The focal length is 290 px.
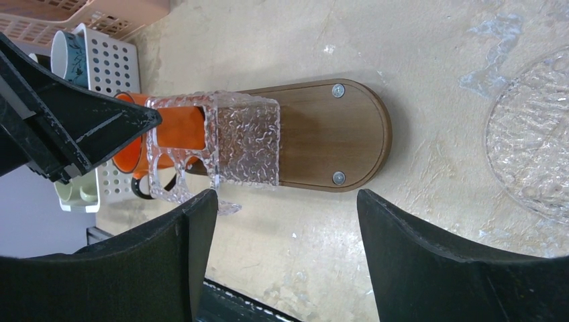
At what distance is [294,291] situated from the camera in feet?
1.087

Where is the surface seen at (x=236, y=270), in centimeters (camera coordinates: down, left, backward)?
(14.0, 7.2, -38.9)

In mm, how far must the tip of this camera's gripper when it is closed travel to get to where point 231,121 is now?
121

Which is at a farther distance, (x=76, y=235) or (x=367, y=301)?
(x=76, y=235)

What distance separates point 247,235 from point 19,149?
0.798 feet

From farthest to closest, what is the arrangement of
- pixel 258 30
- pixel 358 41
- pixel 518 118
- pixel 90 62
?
pixel 90 62
pixel 258 30
pixel 358 41
pixel 518 118

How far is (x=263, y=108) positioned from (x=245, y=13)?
0.154 metres

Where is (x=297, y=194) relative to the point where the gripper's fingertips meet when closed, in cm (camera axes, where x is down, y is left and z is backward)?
(1.7, -1.0, -17.1)

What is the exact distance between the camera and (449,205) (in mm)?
231

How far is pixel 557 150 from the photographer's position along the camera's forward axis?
0.190 metres

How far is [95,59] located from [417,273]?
53.8cm

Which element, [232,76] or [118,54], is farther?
[118,54]

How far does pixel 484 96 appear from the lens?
0.212m

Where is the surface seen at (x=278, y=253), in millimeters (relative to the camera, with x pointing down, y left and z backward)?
(103, 14, -343)

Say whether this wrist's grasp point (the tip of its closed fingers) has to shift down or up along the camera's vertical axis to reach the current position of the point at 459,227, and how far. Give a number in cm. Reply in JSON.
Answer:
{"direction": "down", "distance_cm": 3.4}

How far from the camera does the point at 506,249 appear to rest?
0.688ft

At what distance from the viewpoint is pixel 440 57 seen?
22.8cm

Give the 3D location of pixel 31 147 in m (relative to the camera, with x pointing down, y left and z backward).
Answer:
(-0.012, 0.164, -0.182)

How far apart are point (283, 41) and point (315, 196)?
0.564 ft

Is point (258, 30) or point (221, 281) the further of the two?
point (221, 281)

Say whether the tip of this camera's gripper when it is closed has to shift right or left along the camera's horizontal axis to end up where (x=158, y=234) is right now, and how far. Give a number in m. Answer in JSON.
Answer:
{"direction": "left", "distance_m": 0.038}

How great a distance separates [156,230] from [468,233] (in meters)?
0.226

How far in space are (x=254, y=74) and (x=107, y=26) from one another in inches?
12.71

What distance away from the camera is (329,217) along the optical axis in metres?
0.298

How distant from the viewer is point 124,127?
0.799ft

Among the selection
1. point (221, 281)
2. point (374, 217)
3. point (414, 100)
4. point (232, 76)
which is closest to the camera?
point (374, 217)

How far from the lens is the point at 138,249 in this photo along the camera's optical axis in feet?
0.244
